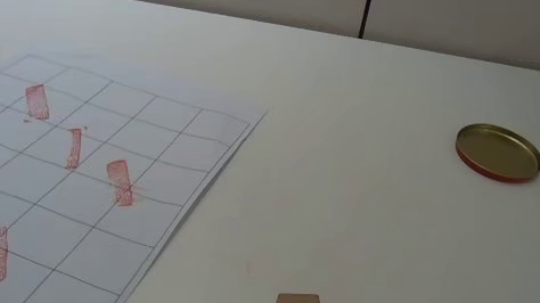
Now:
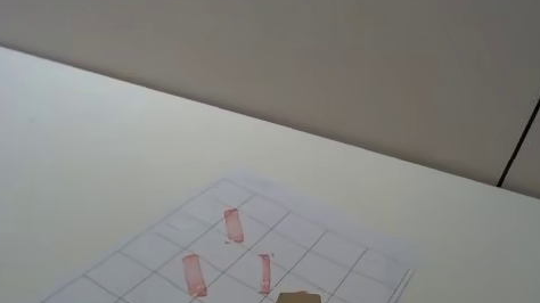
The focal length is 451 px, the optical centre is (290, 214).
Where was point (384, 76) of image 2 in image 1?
out of view
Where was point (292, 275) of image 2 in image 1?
[108, 145]
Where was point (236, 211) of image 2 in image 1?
[41, 87]
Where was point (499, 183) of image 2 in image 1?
[360, 33]
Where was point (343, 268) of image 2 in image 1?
[171, 132]
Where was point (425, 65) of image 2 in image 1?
out of view
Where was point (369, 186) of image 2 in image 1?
[209, 48]
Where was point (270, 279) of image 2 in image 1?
[80, 153]
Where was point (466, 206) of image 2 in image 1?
[319, 59]
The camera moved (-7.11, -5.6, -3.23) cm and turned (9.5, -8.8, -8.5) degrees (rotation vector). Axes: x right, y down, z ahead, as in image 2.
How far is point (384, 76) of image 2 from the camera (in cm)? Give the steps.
Match in image 1: out of view, so can't triangulate
Estimated depth ≈ 46.8 cm
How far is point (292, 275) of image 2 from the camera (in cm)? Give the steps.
Match in image 1: (108, 145)
Lens distortion: small
Without the rotation = (108, 145) rotated by (-9.5, 8.8, 8.5) degrees = (192, 202)
Shift in x = 192 - 292 = -100 px
Pixels from centre = 192 - 290 = -98 px
Depth = (focal length · move right - pixels from centre · move ahead) / shift = (451 · (-7.11) - (-98) · (-3.23)) / (-100) = (-3206.61 - 316.54) / (-100) = -3523.15 / (-100) = 35.2 cm
